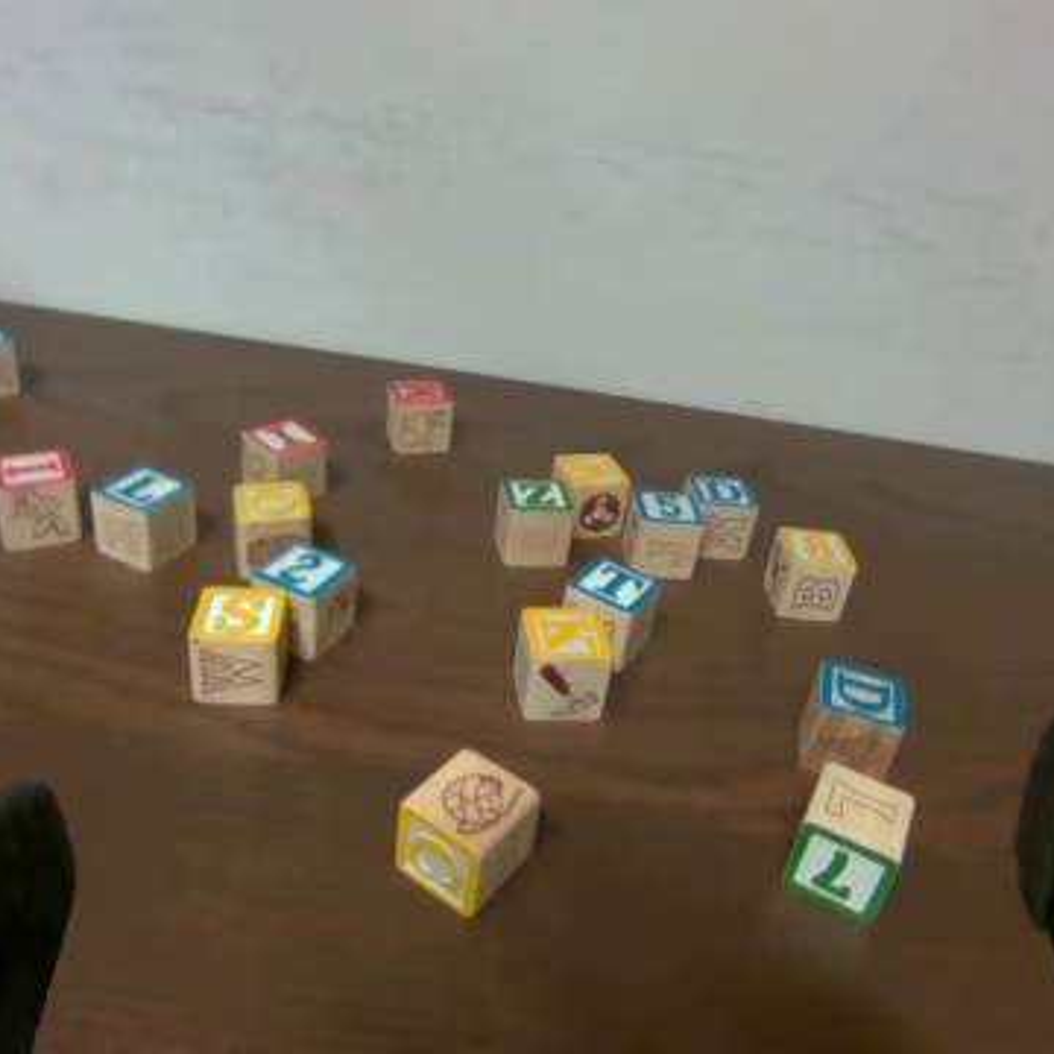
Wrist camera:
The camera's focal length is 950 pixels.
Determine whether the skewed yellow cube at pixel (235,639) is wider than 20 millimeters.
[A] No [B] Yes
[B] Yes
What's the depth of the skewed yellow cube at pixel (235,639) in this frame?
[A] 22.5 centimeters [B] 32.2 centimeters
[B] 32.2 centimeters
